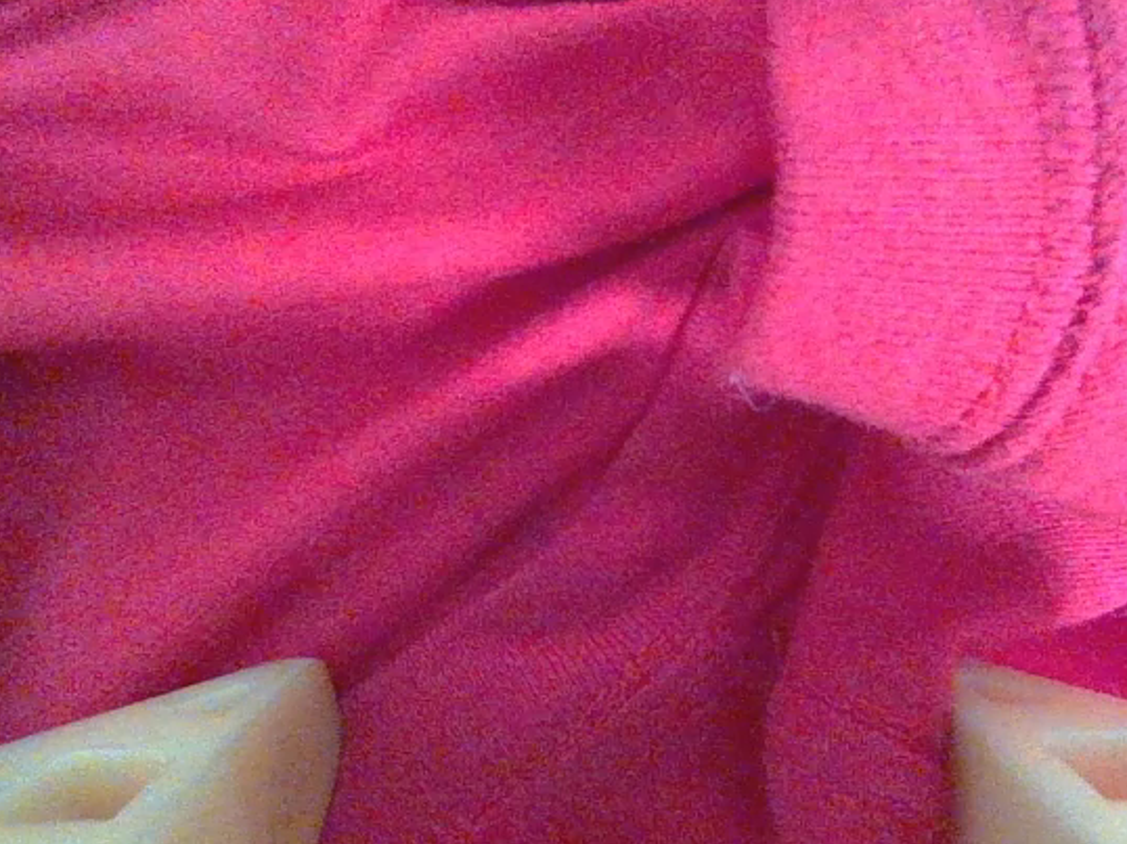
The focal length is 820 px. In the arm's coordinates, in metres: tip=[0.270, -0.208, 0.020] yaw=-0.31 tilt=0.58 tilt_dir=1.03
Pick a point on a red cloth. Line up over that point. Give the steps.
Red cloth: at (646, 323)
Spot straight below the gripper: (605, 691)
Error right in the image ≈ 0.004 m
Error up in the image ≈ 0.042 m
Image right, in the arm's axes = (cos(yaw), sin(yaw)) = (cos(-0.31), sin(-0.31)) = (0.952, -0.305)
Image up, in the arm's axes = (-sin(yaw), cos(yaw)) = (0.305, 0.952)
Move = error right × image right + error up × image up = 0.004 × (0.952, -0.305) + 0.042 × (0.305, 0.952) = (0.017, 0.039) m
Target = tip + move = (0.270, -0.208) + (0.017, 0.039) = (0.287, -0.169) m
Length of the move = √(0.017² + 0.039²) = 0.043 m
Lined up before the move (within 0.02 m)? 0.043 ≥ 0.02, so no
